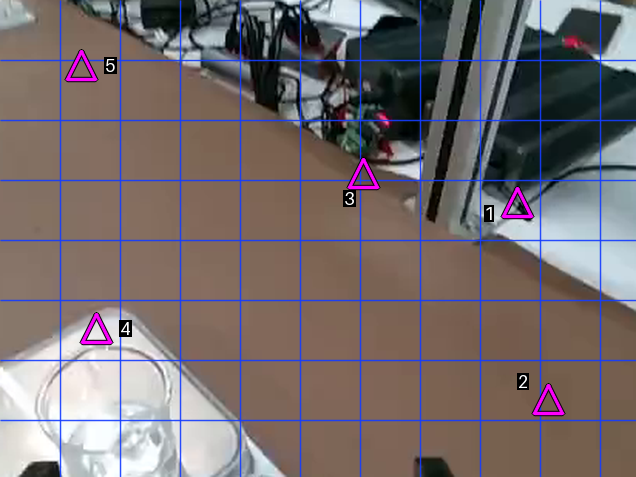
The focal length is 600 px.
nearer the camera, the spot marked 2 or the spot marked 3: the spot marked 2
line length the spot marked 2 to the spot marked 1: 22.7 cm
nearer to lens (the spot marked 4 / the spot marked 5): the spot marked 4
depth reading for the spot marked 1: 57.7 cm
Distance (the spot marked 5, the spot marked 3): 42.4 cm
